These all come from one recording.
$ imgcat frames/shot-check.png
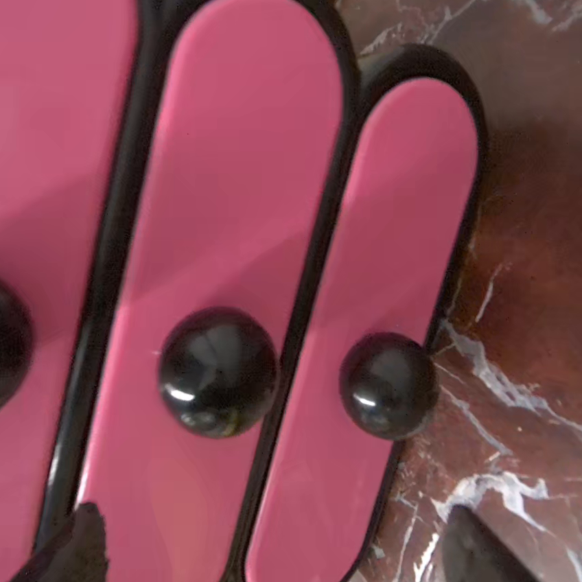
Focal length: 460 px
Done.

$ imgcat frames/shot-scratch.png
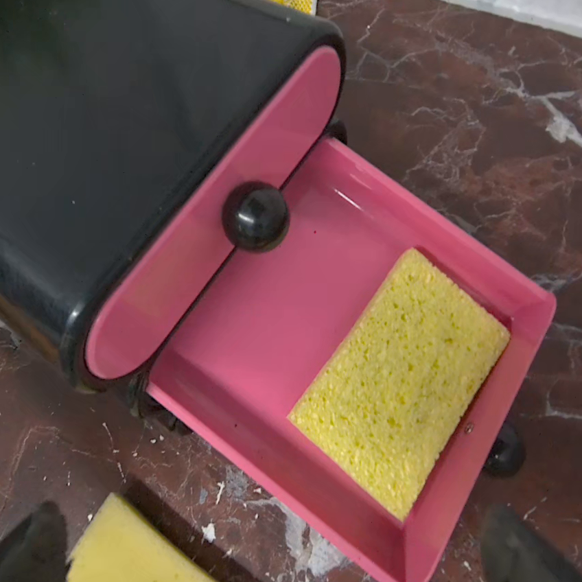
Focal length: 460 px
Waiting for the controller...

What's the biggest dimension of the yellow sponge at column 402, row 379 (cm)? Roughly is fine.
12 centimeters
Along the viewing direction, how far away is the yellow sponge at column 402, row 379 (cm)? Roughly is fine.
26 centimeters
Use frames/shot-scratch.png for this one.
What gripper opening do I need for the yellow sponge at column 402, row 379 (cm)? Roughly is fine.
8 centimeters
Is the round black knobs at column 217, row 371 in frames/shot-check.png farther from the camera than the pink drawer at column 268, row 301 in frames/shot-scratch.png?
nope
